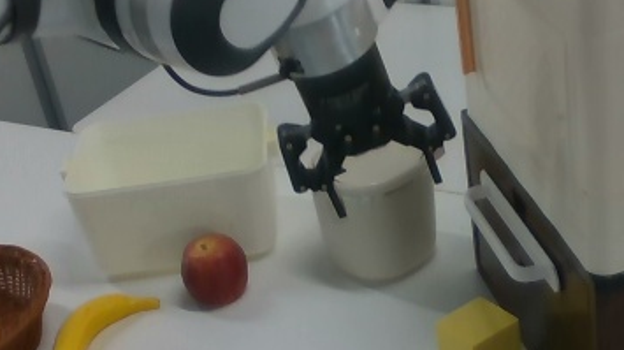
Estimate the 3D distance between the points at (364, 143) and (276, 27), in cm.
19.6
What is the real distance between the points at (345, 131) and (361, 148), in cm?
2.7
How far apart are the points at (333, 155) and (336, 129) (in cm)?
2.4
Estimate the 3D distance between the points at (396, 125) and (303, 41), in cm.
13.8
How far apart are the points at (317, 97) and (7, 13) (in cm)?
24.3
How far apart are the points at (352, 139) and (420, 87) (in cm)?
7.2
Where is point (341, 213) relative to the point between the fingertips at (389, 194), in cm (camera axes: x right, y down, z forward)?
-4.3, 1.8, -0.8
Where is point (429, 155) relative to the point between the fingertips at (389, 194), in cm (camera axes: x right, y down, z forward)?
3.5, -3.2, -3.5
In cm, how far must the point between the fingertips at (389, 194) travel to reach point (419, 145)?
6.7
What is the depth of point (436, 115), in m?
0.905
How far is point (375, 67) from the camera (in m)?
0.853
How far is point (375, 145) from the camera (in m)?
0.917
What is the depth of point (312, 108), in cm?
86.6
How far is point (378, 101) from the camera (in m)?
0.865
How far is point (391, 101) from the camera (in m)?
0.890
